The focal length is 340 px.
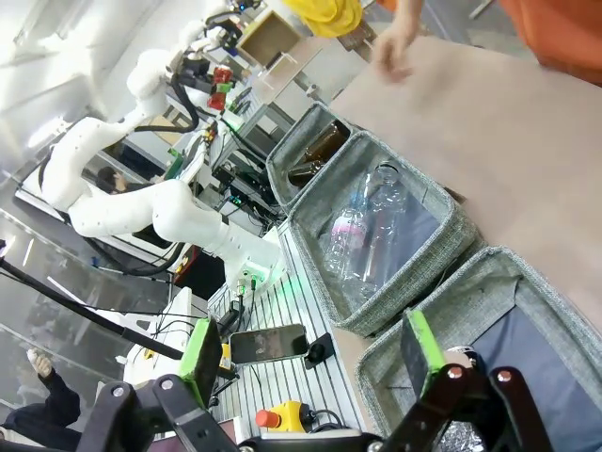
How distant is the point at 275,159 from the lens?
909 millimetres

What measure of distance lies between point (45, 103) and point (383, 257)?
4.10 meters

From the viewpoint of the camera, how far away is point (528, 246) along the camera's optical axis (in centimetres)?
36.0

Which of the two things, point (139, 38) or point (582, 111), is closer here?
point (582, 111)

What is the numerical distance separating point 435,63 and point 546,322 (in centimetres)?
64.0

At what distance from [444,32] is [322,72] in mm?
839

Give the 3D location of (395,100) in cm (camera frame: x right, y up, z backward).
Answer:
(22.2, 31.2, -74.4)

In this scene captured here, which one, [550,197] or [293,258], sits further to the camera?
[293,258]

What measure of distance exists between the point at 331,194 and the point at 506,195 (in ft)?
1.04

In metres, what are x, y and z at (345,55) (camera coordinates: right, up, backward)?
(0.301, 1.212, -2.107)

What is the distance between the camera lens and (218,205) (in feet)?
8.27

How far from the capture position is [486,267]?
1.074 feet

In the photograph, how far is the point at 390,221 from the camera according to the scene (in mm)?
557

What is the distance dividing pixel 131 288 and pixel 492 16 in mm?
4452

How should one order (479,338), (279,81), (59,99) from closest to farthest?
(479,338) → (279,81) → (59,99)

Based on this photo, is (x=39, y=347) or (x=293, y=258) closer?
(x=293, y=258)

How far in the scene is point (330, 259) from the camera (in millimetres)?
582

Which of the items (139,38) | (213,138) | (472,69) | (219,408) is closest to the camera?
(472,69)

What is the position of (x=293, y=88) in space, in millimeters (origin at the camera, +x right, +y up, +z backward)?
(-48, 915, -2032)

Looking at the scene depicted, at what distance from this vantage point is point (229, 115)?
2.24 meters

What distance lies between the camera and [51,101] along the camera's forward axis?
2.99 m

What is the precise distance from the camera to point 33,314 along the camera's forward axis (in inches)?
91.75

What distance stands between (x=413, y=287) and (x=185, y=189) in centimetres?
66.5
